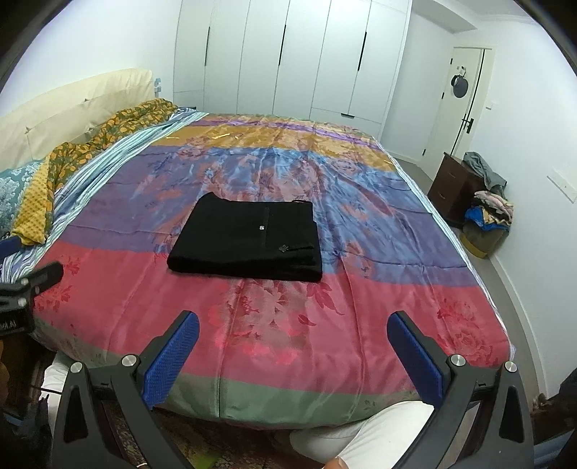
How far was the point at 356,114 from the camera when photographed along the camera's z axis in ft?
6.59

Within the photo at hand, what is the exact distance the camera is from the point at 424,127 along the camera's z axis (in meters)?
2.29

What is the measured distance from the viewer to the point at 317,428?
33.2 cm

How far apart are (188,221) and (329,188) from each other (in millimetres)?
455

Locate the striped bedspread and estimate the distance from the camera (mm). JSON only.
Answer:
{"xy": [360, 306], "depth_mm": 405}

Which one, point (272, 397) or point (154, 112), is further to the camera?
point (154, 112)

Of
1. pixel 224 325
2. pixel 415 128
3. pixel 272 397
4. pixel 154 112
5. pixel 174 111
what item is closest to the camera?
pixel 272 397

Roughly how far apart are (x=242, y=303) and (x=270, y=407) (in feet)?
0.61

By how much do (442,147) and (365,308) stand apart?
114.41 inches

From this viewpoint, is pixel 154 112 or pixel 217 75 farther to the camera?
pixel 217 75

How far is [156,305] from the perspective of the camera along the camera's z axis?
1.121 ft

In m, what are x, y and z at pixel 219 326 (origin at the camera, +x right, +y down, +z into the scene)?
(-0.121, 0.128, 0.336)

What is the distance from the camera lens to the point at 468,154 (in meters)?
1.54

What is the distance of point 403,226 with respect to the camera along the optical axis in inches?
24.40

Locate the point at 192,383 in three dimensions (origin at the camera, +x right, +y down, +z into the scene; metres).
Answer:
(-0.147, 0.198, 0.257)

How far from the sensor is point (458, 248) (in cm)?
58.9

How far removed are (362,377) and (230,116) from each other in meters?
1.68

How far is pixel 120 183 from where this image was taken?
2.022ft
